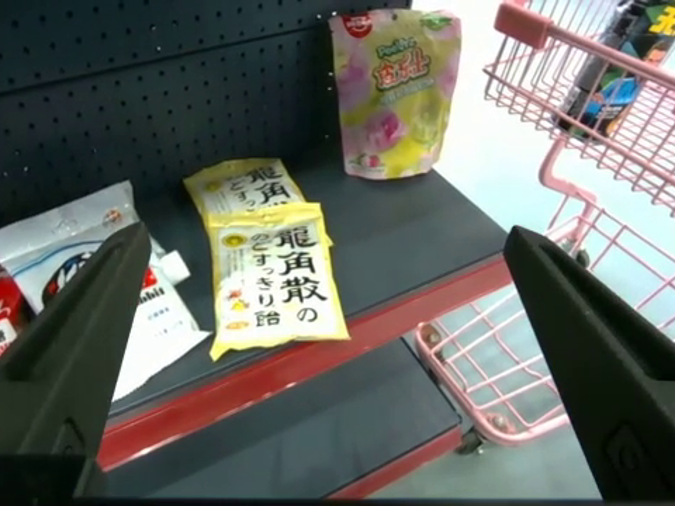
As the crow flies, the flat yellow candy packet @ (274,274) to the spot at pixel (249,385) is 0.114 metres.
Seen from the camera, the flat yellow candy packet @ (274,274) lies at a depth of 0.473 metres.
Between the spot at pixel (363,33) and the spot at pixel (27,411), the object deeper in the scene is the spot at pixel (363,33).
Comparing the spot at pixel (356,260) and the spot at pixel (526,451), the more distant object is the spot at pixel (526,451).
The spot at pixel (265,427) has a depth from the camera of 0.772 metres.
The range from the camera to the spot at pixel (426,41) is 0.575 metres.
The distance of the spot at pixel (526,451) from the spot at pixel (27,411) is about 1.012 metres.
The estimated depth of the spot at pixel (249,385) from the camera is 0.433 metres.
